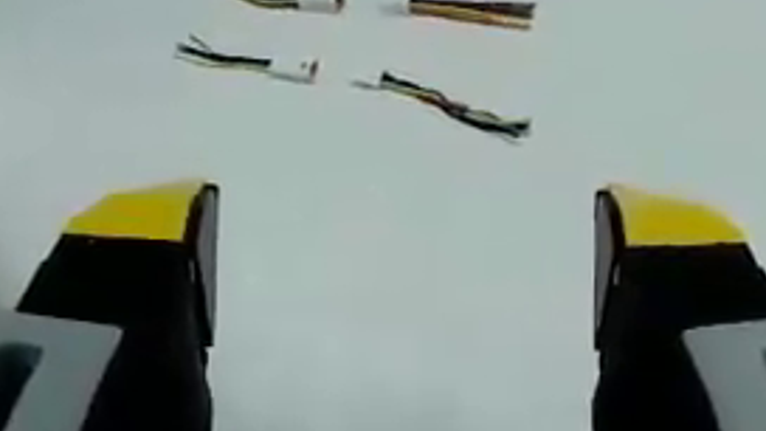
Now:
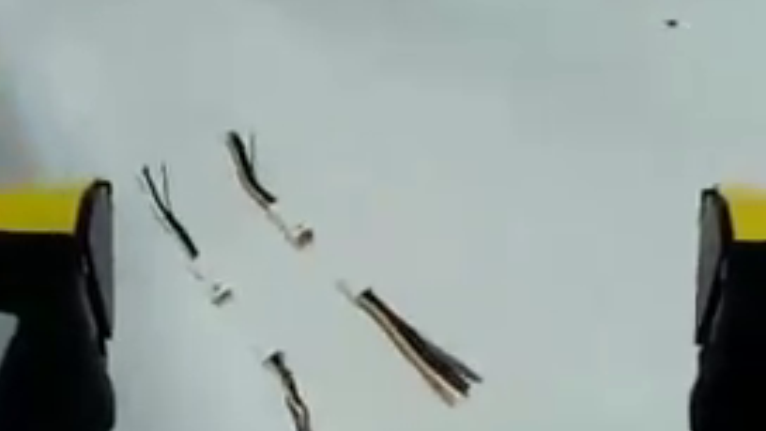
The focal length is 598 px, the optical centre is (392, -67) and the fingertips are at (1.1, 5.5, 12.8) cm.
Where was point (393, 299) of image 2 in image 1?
out of view
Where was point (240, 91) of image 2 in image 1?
out of view
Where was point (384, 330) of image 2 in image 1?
[438, 16]
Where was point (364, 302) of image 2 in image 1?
[413, 7]
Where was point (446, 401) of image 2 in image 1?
[518, 29]
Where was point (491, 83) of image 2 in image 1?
out of view
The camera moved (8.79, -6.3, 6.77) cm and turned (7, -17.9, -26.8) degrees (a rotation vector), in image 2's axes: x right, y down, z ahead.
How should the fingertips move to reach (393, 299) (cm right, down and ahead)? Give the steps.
Match in image 1: out of view, so can't triangulate
Depth ≈ 23.0 cm
Right of the camera ≈ 0.0 cm
Down from the camera ≈ 16.3 cm
From the fingertips = (right, down, depth) - fingertips = (0.0, 16.3, 23.0) - (1.1, 5.5, 12.8) = (-1.1, 10.8, 10.2) cm
Between the fingers? no
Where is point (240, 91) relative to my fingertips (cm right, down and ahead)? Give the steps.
Match in image 1: out of view, so can't triangulate
Depth ≈ 36.7 cm
Right of the camera ≈ -9.8 cm
Down from the camera ≈ 10.2 cm
From the fingertips = (right, down, depth) - fingertips = (-9.8, 10.2, 36.7) - (1.1, 5.5, 12.8) = (-10.9, 4.7, 23.9) cm
Between the fingers? no
